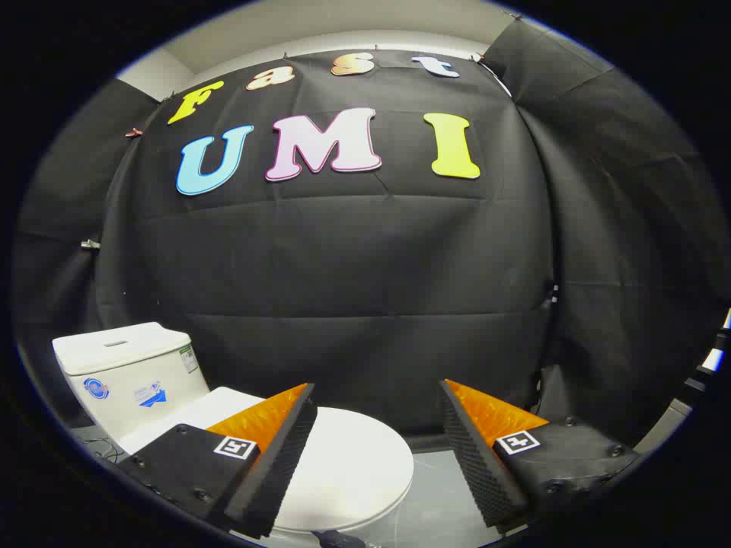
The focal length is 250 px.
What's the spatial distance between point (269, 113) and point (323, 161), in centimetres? 38.8
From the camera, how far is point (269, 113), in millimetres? 702
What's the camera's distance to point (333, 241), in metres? 0.689
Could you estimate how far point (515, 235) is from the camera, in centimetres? 67.3
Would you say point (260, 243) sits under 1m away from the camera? yes
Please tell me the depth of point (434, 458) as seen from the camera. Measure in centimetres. 56.3
